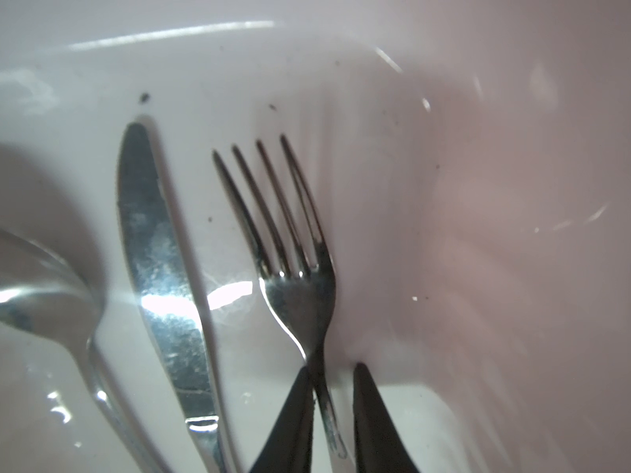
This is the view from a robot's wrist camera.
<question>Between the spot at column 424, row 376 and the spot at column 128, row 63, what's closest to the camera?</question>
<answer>The spot at column 128, row 63</answer>
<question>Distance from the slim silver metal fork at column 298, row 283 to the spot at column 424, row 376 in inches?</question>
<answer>Roughly 2.2 inches</answer>
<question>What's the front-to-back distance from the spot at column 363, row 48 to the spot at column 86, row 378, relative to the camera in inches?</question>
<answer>Roughly 1.5 inches</answer>
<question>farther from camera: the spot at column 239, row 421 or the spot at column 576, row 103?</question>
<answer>The spot at column 239, row 421</answer>
